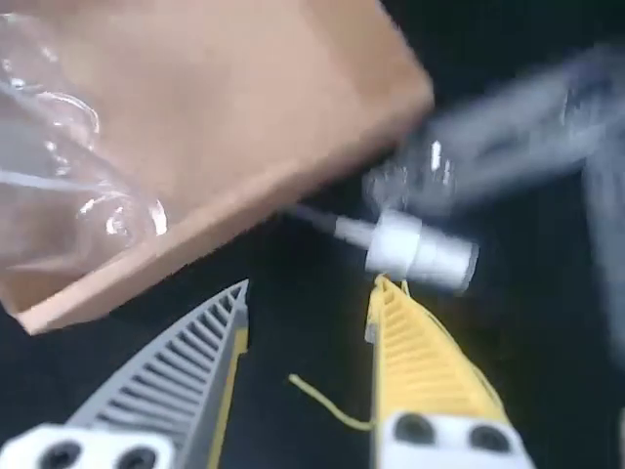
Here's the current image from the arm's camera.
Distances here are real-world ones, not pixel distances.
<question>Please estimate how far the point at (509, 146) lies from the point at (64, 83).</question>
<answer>8.6 in.</answer>
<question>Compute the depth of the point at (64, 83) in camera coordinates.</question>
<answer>8.6 in.</answer>
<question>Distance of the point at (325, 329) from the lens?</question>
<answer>7.9 in.</answer>
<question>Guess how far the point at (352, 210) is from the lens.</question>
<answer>8.3 in.</answer>
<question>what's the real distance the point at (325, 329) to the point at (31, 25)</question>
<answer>8.2 in.</answer>
